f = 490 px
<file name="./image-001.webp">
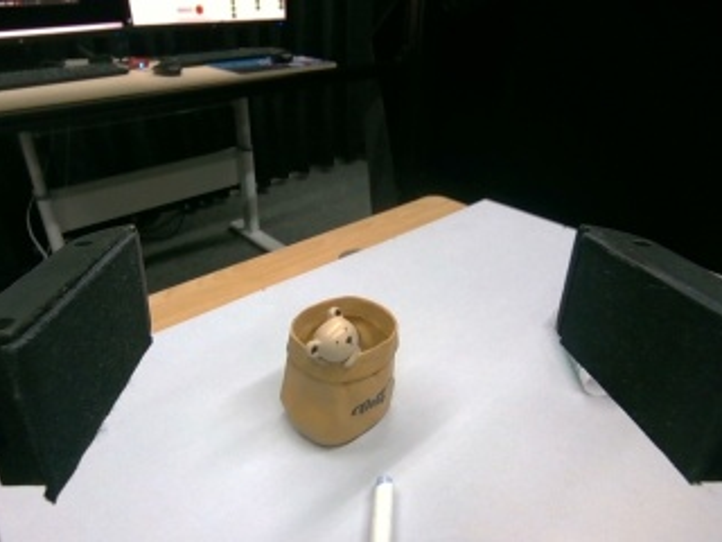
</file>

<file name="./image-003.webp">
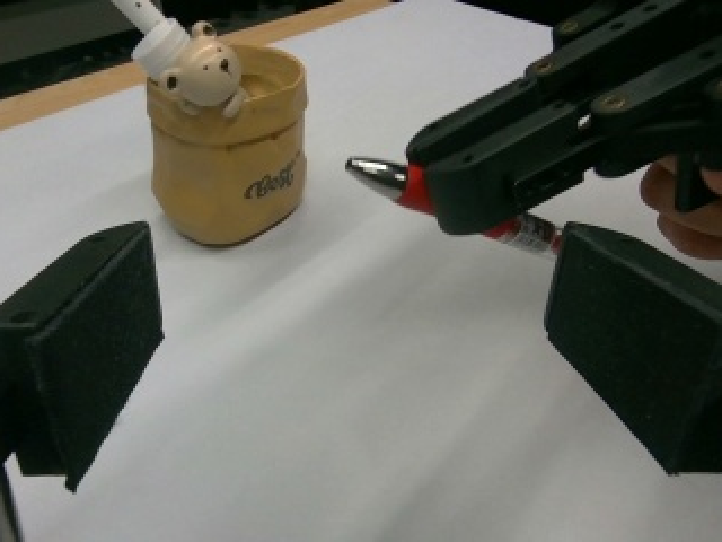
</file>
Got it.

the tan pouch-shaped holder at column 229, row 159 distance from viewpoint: 22 centimeters
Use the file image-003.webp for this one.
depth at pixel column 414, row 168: 14 centimeters
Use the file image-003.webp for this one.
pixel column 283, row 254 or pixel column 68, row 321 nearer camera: Pixel column 68, row 321
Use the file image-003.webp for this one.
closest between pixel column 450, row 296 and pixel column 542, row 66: Pixel column 542, row 66
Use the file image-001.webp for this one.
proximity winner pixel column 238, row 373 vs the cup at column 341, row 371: The cup at column 341, row 371
